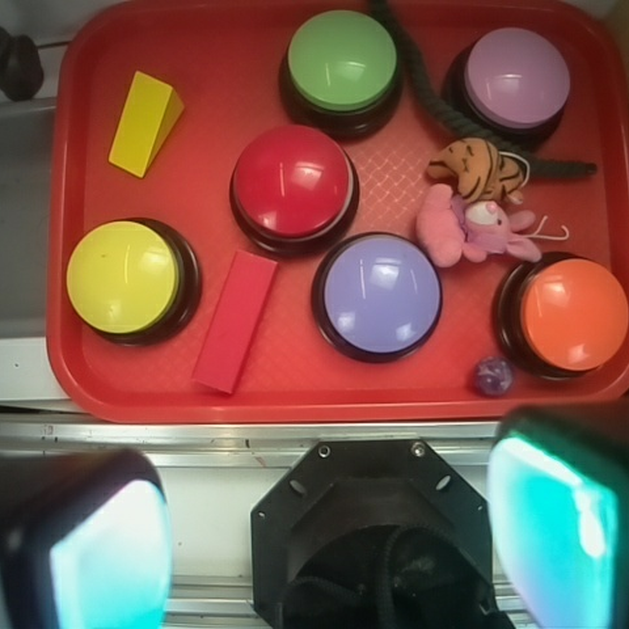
Q: Looking at this picture, how long is the yellow block?
Options: 5.4 inches | 2.6 inches
A: 2.6 inches
Q: Looking at the picture, what's the actual width of the yellow block?
Options: 2.4 inches | 1.4 inches
A: 1.4 inches
Q: Camera-to-yellow button range?
Options: 5.5 inches | 10.4 inches
A: 10.4 inches
Q: What's the range from the camera to the yellow block?
Options: 6.4 inches | 11.4 inches | 20.3 inches
A: 11.4 inches
